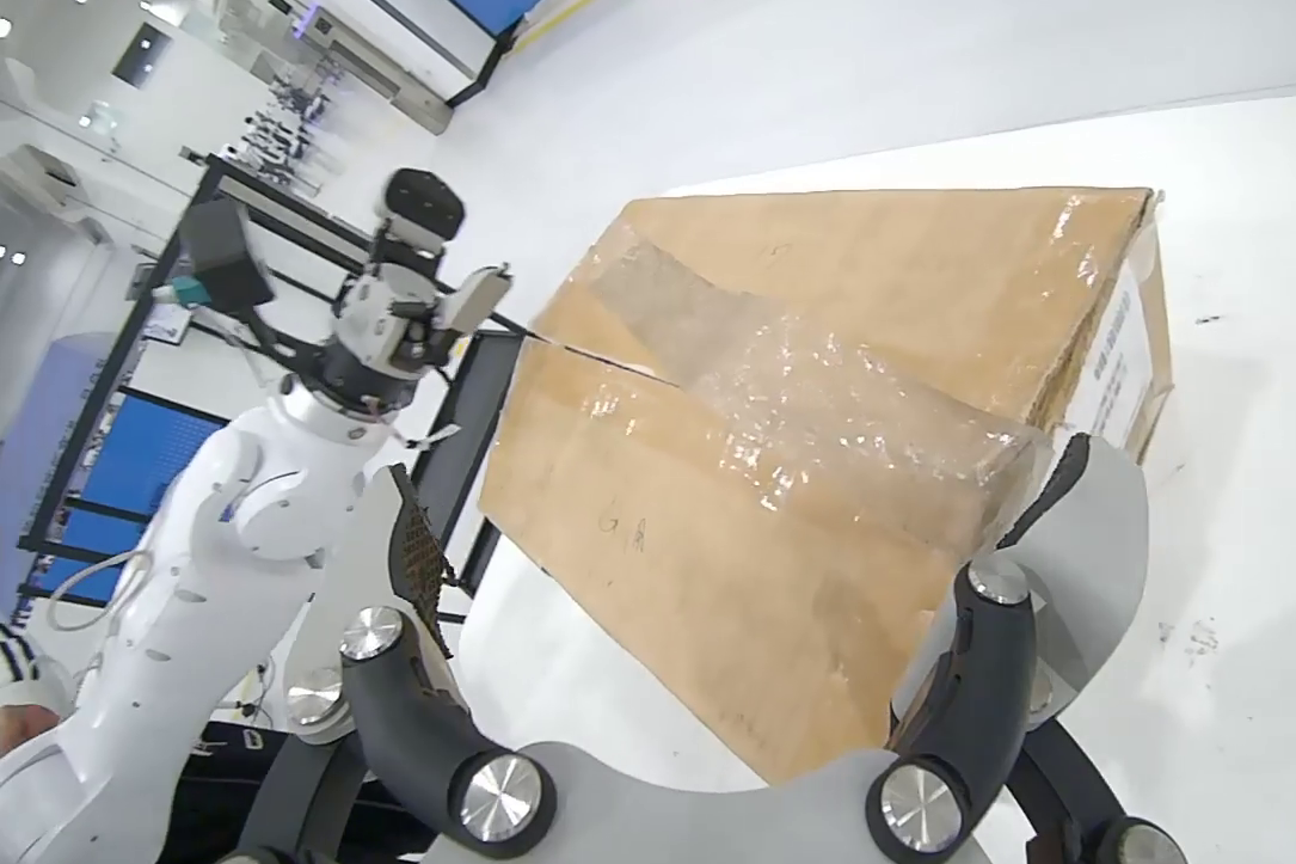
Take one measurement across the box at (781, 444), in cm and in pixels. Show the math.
True span ~ 25.8 cm
Edge pixels: (612, 635), (1008, 190)
Span in the image = sqrt((1008 - 612)**2 + (635 - 190)**2) = 596 px
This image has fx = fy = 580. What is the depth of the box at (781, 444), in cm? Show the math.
Distance from the camera = focal length * true span / span in the image = 580 * 25.8 / 596 = 25.1 cm
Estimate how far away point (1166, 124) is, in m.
0.334
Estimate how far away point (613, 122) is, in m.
2.569
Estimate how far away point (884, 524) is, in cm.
20.5
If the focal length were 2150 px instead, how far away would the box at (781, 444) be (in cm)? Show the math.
Distance from the camera = focal length * true span / span in the image = 2150 * 25.8 / 596 = 93.1 cm
